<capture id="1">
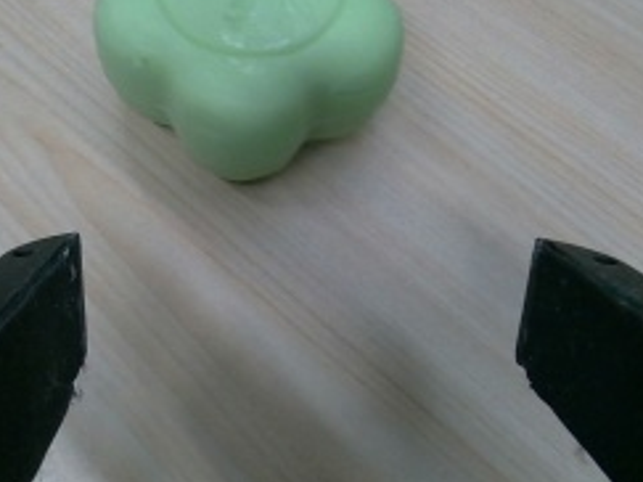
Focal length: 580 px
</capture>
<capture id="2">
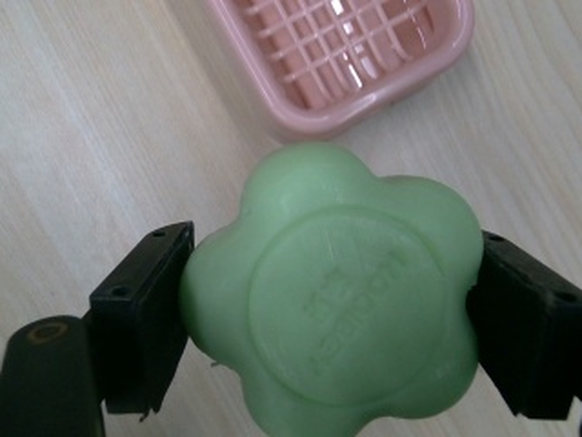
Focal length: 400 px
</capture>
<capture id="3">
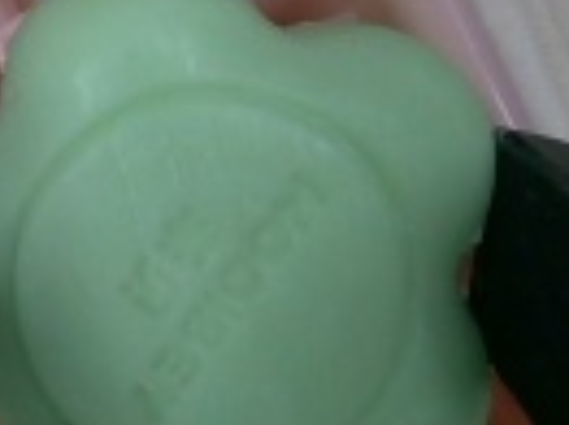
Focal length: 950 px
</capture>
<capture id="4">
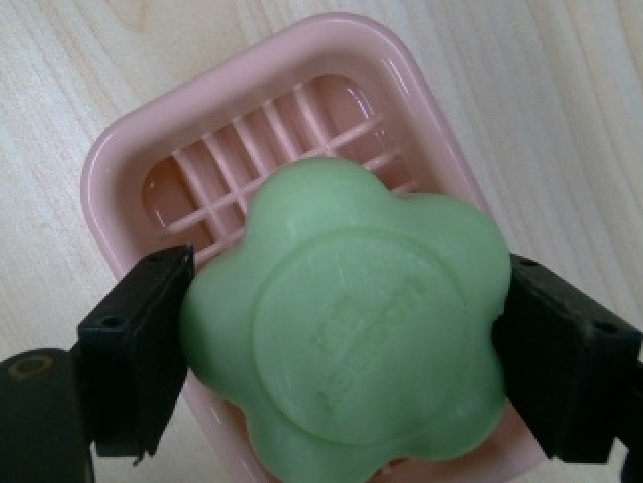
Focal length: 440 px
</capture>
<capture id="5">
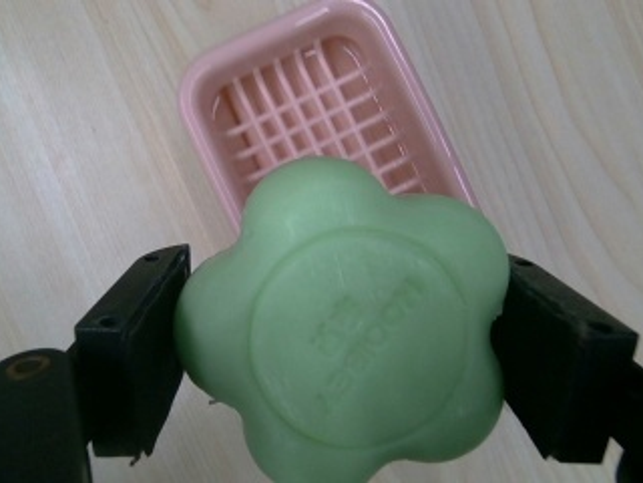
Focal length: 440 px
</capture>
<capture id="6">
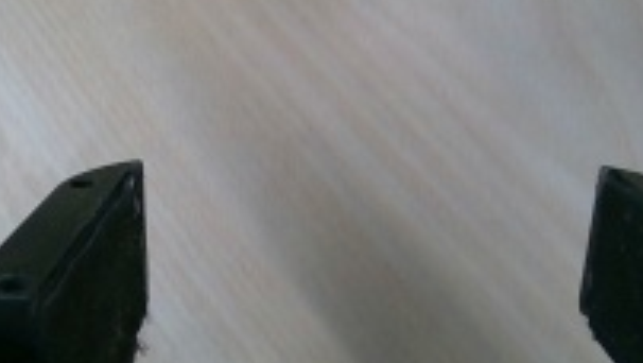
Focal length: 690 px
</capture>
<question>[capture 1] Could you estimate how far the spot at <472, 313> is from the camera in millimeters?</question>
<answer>139</answer>
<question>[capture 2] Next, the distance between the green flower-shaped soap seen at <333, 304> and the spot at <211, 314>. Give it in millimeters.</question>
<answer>23</answer>
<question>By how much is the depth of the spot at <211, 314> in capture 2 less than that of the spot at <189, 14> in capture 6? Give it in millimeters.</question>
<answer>85</answer>
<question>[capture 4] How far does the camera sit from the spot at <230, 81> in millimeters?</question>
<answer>99</answer>
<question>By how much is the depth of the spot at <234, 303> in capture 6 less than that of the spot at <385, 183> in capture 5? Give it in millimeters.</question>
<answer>32</answer>
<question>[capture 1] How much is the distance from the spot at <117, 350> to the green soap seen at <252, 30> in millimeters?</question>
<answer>75</answer>
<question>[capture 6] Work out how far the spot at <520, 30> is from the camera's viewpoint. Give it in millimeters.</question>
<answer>157</answer>
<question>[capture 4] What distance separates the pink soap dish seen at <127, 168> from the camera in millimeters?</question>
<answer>101</answer>
